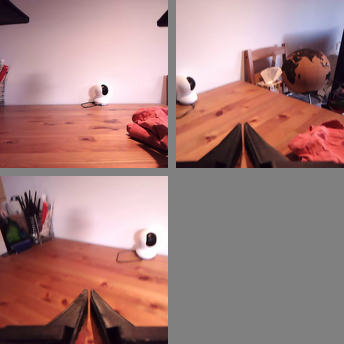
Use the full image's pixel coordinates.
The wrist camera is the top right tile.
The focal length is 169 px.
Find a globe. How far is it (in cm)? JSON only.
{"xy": [305, 70], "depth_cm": 89.2}
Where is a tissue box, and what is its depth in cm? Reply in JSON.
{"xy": [271, 80], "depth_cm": 104.7}
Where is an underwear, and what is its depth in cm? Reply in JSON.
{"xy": [324, 144], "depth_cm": 41.7}
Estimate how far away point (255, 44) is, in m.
1.028
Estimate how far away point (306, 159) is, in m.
0.395
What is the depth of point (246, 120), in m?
0.611
